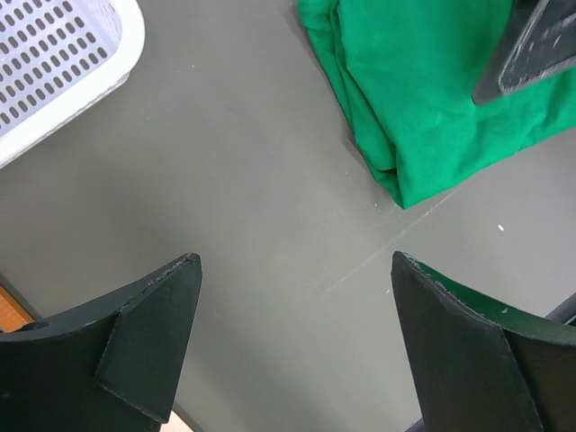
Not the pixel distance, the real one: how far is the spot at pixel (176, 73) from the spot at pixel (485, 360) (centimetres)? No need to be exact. Somewhere around 34 cm.
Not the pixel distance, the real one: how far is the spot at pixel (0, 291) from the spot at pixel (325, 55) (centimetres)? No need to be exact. Somewhere around 37 cm.
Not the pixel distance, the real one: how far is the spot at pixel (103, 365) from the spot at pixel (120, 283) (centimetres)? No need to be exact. Somewhere around 30 cm.
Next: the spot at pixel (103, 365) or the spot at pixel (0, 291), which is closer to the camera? The spot at pixel (103, 365) sits closer.
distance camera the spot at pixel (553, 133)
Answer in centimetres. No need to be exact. Somewhere near 35 cm.
